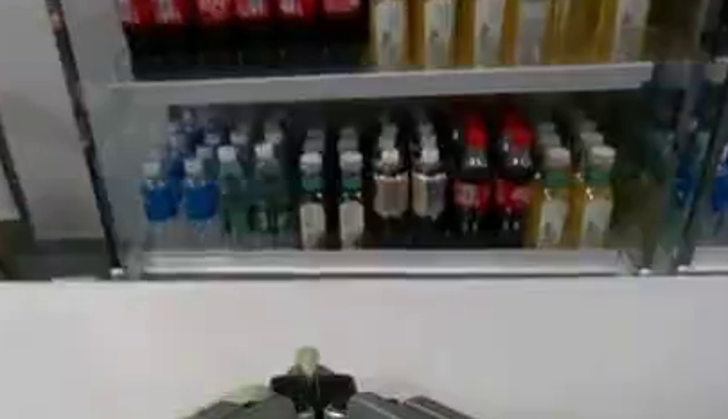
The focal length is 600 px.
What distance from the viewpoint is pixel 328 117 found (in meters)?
1.261

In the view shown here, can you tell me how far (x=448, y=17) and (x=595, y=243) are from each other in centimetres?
48.4

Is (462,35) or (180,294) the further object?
(462,35)

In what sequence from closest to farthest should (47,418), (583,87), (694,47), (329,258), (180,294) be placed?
(47,418)
(180,294)
(694,47)
(583,87)
(329,258)

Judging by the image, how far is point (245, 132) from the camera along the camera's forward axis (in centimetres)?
115.3

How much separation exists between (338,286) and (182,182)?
85.7 cm

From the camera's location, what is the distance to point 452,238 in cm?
114.0

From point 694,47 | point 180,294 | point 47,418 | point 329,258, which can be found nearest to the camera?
point 47,418

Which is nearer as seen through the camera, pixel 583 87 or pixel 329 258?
pixel 583 87

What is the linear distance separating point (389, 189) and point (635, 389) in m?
0.835

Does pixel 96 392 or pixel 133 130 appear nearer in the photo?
pixel 96 392

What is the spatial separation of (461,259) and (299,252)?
0.999ft

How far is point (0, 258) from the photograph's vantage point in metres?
1.339

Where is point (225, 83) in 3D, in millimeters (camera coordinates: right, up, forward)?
(-232, 208, 990)

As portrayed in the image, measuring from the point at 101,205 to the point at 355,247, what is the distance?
470 mm

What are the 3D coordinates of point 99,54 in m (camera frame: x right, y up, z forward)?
(-0.461, 0.269, 1.014)

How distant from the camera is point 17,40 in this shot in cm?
156.6

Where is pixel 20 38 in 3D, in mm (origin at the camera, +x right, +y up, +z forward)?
(-937, 467, 1563)

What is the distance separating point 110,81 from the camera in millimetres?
1042

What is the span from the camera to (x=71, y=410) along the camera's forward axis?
0.804 ft

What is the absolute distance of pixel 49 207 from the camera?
1.800 metres

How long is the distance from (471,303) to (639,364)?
0.081 meters

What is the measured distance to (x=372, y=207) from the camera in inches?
44.49
